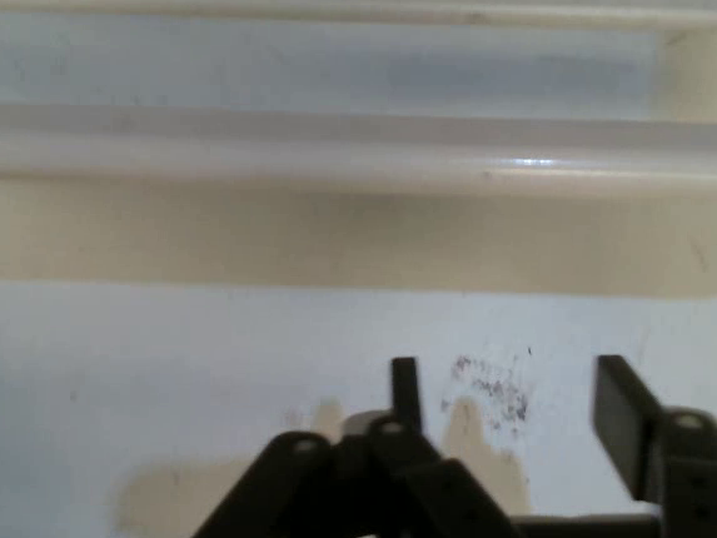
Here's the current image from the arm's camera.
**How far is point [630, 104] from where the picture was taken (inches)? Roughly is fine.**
13 in

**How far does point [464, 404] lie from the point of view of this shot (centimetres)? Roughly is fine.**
30 cm

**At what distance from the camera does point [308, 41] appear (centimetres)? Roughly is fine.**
34 cm

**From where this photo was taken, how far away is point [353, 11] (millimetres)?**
167 mm

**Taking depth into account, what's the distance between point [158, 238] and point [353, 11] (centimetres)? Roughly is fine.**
18 cm

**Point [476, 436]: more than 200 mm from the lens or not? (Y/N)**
Y

